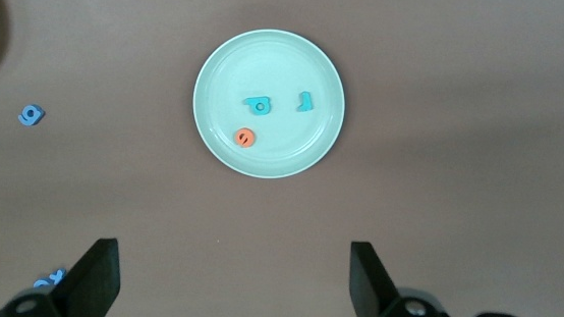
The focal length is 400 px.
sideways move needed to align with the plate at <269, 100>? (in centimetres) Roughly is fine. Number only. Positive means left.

-2

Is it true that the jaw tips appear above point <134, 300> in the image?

yes

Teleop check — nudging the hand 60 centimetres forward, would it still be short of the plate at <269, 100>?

no

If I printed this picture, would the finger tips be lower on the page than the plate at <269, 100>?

yes

